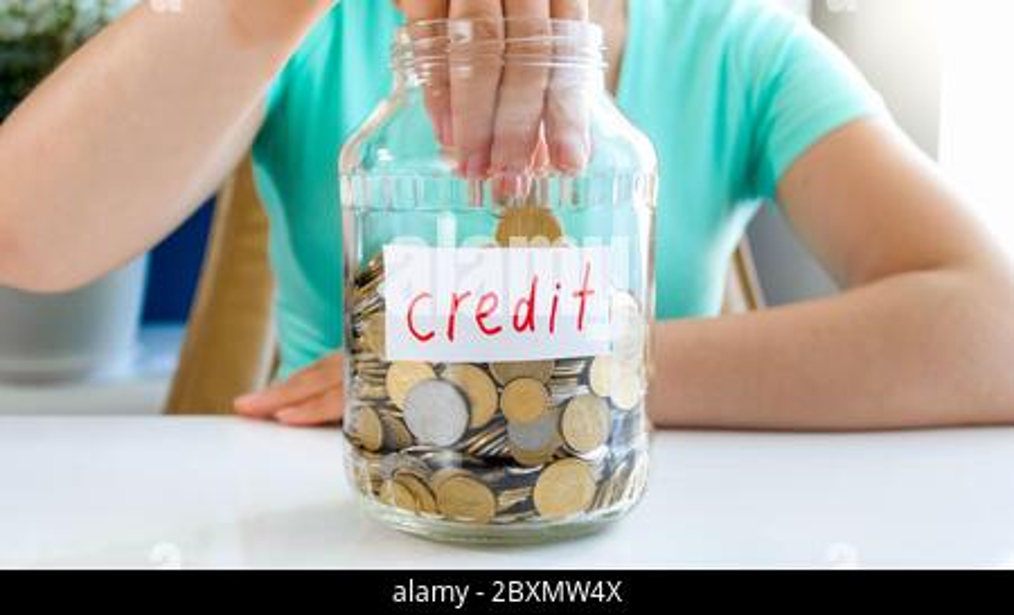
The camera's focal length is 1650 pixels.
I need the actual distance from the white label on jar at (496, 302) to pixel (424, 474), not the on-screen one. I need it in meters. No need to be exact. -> Approximately 0.07 meters.
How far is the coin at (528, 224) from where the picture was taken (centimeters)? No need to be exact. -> Around 63 centimeters.
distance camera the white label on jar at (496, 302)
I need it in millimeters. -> The white label on jar at (496, 302) sits about 610 millimeters away.
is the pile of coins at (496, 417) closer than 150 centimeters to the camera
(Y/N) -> Y.
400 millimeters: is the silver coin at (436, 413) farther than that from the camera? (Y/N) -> Y.
